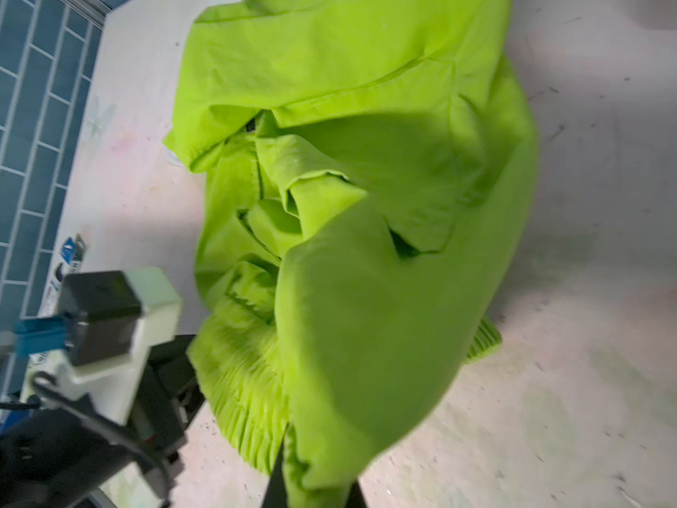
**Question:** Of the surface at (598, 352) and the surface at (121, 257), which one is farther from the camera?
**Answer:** surface at (121, 257)

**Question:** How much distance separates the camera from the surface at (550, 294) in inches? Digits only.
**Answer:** 8.1

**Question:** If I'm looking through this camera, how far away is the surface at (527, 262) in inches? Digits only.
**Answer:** 8.4

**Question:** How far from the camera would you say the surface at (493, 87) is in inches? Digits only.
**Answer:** 8.2

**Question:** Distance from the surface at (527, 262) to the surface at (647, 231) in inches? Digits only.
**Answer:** 2.3

